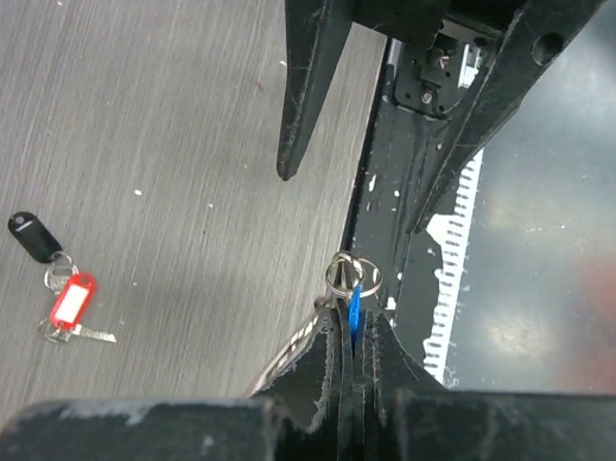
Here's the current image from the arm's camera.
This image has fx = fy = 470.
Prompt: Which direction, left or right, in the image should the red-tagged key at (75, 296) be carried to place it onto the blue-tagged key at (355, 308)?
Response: Right

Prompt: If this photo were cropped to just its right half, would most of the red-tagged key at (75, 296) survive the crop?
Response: No

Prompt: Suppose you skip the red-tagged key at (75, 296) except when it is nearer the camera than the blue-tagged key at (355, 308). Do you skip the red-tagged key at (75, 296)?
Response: Yes

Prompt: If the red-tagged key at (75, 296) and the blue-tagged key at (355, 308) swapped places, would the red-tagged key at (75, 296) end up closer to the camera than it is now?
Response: Yes

